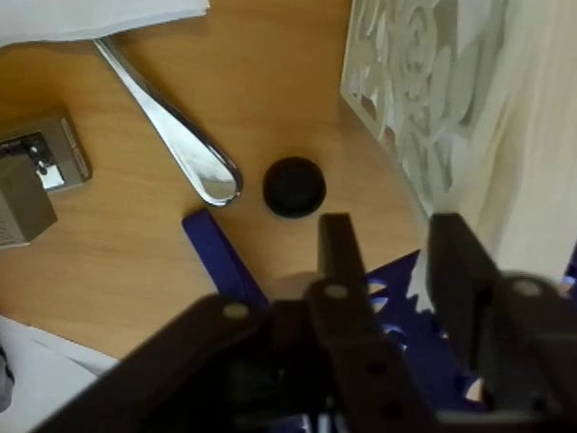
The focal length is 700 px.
Q: What distance is the surface at (286,87) from the camera at? Answer in mm.
A: Around 321mm
Q: Looking at this photo, would you say the surface at (76,62) is nearer to the camera than the surface at (188,275)?
A: Yes
Q: What distance separates the surface at (485,48) from the camera? Answer in mm.
A: Around 164mm
Q: Depth of the surface at (211,277) from the viewer? Answer in mm.
A: Around 373mm
Q: Which would the camera see as farther away: the surface at (512,188) or the surface at (186,14)?
A: The surface at (186,14)
Q: In three-dimensional space, how far apart are the surface at (76,62) and the surface at (186,14)? Answer in mm.
A: Around 58mm
Q: Work out how far the surface at (188,275) is from the surface at (485,48). Answer in mm.
A: Around 240mm
